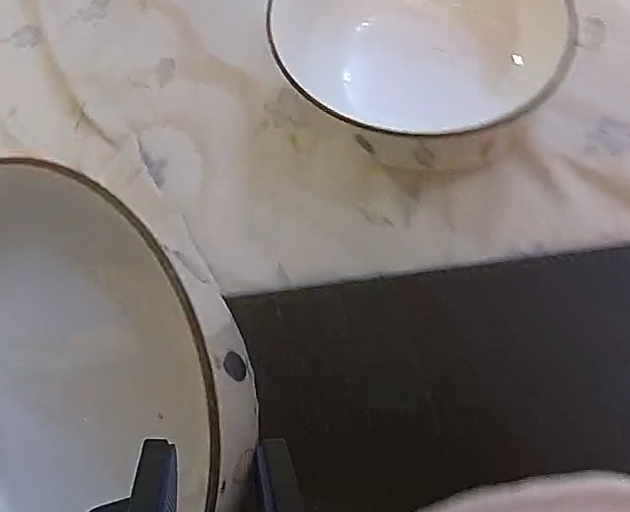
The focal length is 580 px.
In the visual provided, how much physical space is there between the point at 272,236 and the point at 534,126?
4.64 inches

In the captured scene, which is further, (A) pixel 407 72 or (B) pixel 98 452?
(A) pixel 407 72

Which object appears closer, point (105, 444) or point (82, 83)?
point (105, 444)

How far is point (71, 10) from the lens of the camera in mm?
303

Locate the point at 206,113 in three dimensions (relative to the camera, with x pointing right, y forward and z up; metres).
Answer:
(-0.049, 0.264, 0.067)

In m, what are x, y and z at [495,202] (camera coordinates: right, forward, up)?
(0.070, 0.219, 0.021)

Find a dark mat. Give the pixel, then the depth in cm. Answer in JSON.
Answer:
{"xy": [568, 343], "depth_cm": 19.6}

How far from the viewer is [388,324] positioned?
0.216 meters

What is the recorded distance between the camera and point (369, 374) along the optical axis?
0.212m

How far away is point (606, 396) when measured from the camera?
0.187 metres

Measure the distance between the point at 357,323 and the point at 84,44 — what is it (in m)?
0.215

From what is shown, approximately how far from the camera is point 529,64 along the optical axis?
21.4 centimetres

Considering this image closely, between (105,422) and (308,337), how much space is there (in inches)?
3.81

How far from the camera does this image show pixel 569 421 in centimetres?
18.8

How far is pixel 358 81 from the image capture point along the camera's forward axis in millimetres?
248

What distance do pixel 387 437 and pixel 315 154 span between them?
118 millimetres

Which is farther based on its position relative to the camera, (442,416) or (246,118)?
(246,118)

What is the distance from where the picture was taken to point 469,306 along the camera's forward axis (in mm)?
210
